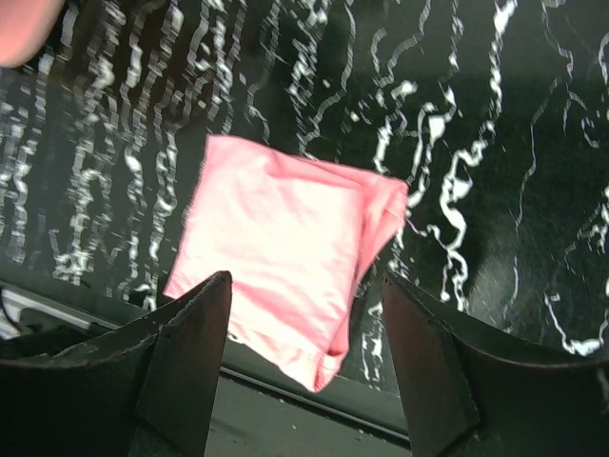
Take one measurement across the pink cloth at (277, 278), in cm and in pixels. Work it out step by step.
True span ≈ 20.0 cm
Edges: (257, 352), (311, 161)
Span in the image = √((311 - 257)² + (352 - 161)²) = 198 px
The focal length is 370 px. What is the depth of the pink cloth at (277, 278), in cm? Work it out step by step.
Depth = focal length × true span / span in the image = 370 × 20.0 / 198 = 37.4 cm
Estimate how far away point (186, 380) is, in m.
0.098
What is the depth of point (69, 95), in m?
0.524
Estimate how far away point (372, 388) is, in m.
0.356
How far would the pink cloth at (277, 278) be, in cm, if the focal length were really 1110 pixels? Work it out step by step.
Depth = focal length × true span / span in the image = 1110 × 20.0 / 198 = 112.1 cm
